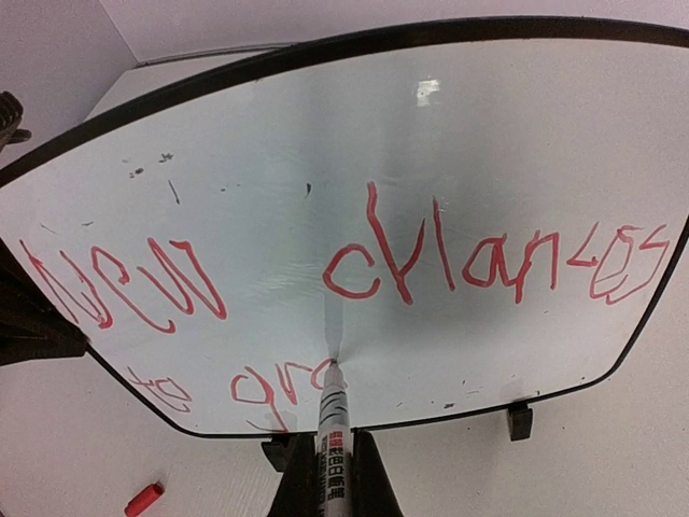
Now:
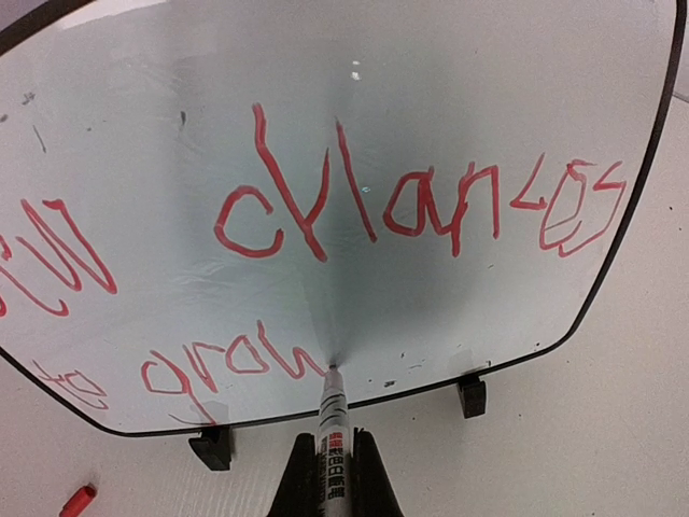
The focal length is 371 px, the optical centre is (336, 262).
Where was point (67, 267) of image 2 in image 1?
[183, 295]
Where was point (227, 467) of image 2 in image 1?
hidden
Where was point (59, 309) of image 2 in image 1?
[167, 327]
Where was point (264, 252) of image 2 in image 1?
[362, 295]
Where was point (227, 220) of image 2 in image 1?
[335, 269]
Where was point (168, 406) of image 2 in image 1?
[247, 413]
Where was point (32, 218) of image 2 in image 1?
[157, 253]
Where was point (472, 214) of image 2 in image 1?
[534, 271]
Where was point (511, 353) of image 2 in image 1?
[558, 385]
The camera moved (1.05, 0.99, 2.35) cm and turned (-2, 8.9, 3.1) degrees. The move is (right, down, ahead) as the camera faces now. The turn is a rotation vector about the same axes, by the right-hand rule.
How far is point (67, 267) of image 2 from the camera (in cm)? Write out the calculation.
Same point in image 1: (183, 295)
Lens distortion: too large to triangulate
Estimated depth ≈ 10.2 cm
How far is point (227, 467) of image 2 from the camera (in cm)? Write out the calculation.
Same point in image 1: hidden, so can't triangulate
Estimated depth ≈ 19.8 cm
